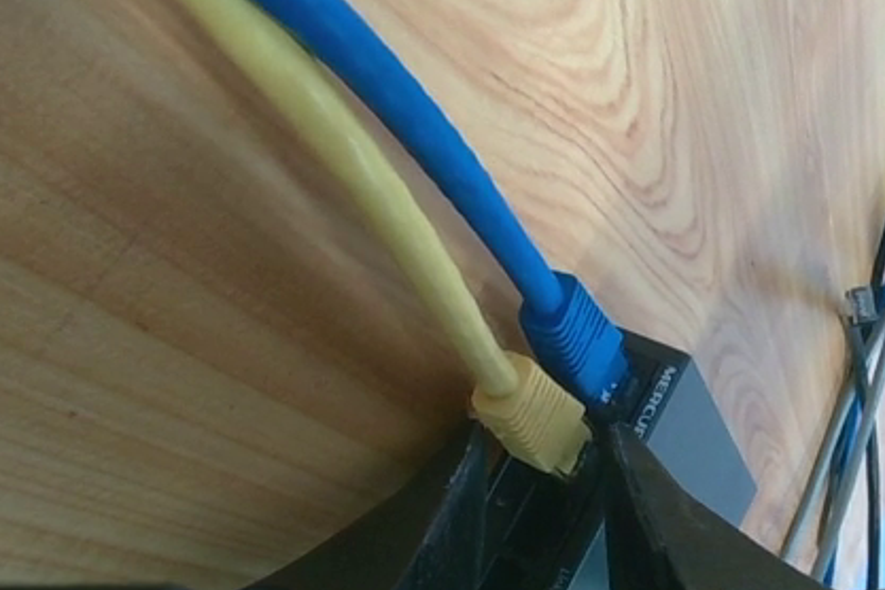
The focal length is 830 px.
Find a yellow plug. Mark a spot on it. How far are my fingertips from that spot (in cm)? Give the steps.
Where the fingertips would meet: at (542, 453), depth ≈ 14.9 cm
Yellow plug: at (538, 423), depth ≈ 13.4 cm
Forward = object depth − fingertip depth = 13.4 − 14.9 = -1.5 cm
Right of the fingertips ≈ -0.1 cm
Down from the fingertips ≈ -0.7 cm
Distance = √(forward² + right² + down²) = √((-1.5)² + (-0.1)² + (-0.7)²) = 1.7 cm
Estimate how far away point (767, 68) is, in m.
0.207
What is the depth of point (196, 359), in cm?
9.6
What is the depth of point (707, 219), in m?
0.208
